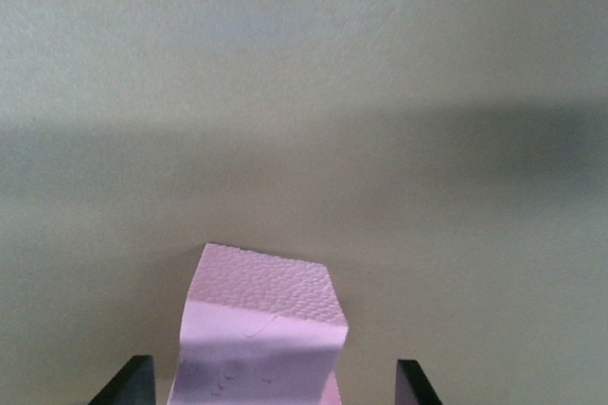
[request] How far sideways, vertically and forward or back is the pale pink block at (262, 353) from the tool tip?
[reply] left 0.4 centimeters, up 1.8 centimeters, back 1.7 centimeters
